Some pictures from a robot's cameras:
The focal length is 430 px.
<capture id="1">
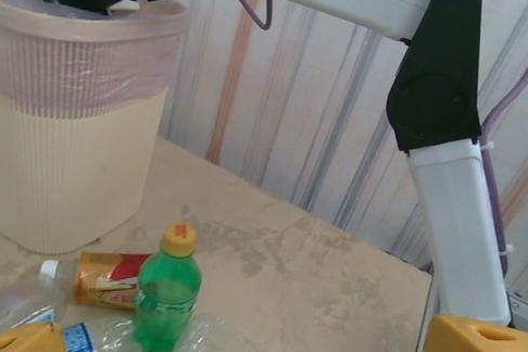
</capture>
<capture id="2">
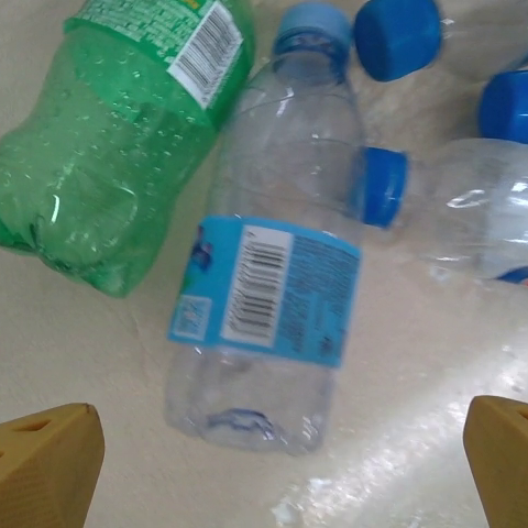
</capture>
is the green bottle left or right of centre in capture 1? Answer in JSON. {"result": "left"}
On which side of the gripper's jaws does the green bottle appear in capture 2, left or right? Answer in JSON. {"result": "left"}
